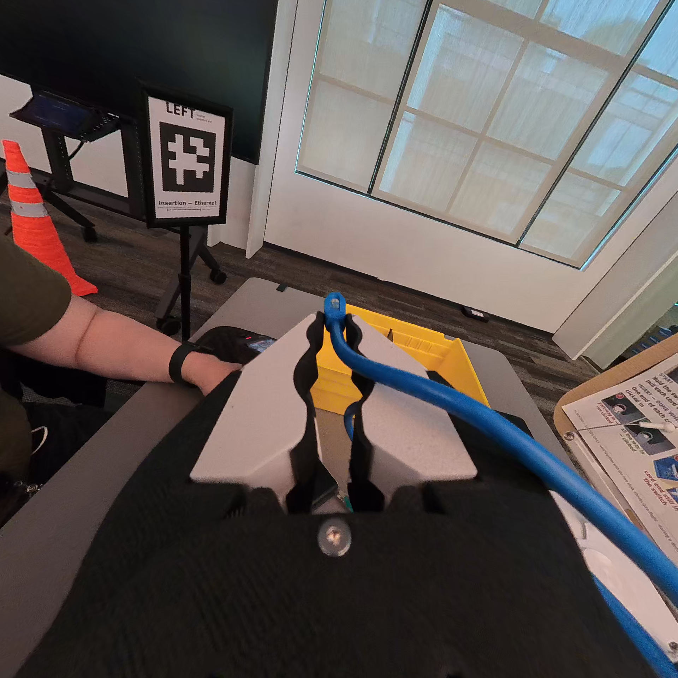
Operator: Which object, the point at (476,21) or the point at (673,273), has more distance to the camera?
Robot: The point at (673,273)
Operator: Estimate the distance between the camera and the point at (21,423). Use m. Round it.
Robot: Roughly 0.4 m
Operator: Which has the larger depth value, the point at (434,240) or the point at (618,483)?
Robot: The point at (434,240)
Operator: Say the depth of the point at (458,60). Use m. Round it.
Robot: Roughly 2.2 m
